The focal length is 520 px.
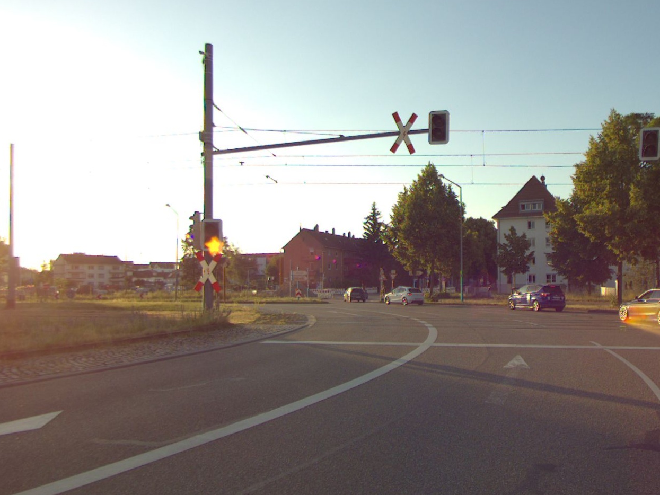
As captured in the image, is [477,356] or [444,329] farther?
[444,329]

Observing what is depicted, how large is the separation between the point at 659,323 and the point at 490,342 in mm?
9332

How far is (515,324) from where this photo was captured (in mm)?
16106

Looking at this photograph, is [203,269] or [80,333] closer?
[80,333]

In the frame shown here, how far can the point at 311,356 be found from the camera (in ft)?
31.1

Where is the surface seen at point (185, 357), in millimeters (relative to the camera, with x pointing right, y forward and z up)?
(-2544, 9777, -1904)

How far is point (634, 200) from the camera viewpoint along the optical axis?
1061 inches

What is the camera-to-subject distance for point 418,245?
166ft

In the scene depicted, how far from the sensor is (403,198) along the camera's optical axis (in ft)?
156

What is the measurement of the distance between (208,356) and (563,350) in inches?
276

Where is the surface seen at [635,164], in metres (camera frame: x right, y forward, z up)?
(18.57, 29.73, 4.90)

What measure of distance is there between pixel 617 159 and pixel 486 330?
767 inches

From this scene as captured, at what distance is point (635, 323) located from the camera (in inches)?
664

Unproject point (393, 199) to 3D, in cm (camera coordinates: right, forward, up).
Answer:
(594, 4823, 427)

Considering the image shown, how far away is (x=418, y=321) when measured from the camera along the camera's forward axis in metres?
17.1

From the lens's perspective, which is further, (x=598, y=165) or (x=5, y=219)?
(x=5, y=219)

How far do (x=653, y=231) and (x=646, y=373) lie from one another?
2499cm

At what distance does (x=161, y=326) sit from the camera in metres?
13.3

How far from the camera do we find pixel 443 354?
9673 mm

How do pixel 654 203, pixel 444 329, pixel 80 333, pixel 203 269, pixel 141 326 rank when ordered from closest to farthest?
pixel 80 333, pixel 141 326, pixel 444 329, pixel 203 269, pixel 654 203

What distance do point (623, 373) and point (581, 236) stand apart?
27694mm

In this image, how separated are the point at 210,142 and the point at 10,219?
1919cm

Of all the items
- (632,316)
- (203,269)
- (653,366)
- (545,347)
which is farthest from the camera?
(632,316)
